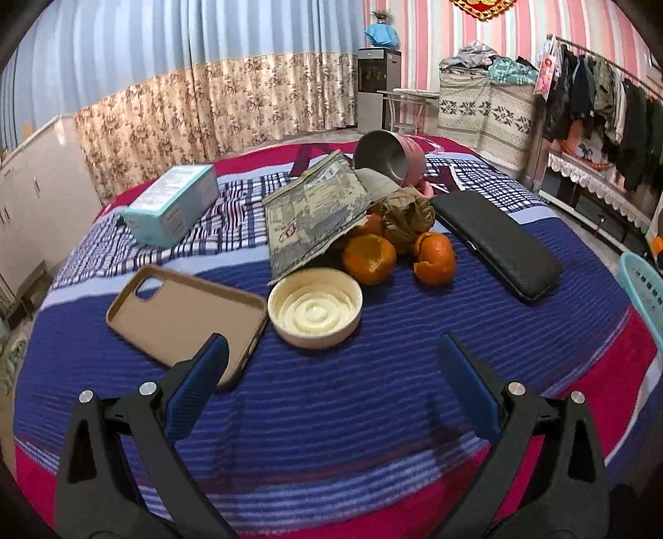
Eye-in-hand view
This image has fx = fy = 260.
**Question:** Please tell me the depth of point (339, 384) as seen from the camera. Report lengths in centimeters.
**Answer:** 13.2 centimeters.

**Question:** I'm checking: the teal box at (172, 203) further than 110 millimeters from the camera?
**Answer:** Yes.

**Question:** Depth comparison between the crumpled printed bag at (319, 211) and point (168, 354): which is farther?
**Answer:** The crumpled printed bag at (319, 211).

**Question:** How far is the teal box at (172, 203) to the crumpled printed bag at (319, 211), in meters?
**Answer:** 0.152 meters.

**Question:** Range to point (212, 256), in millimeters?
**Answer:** 218 millimeters.

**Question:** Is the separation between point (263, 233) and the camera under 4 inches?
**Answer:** No.

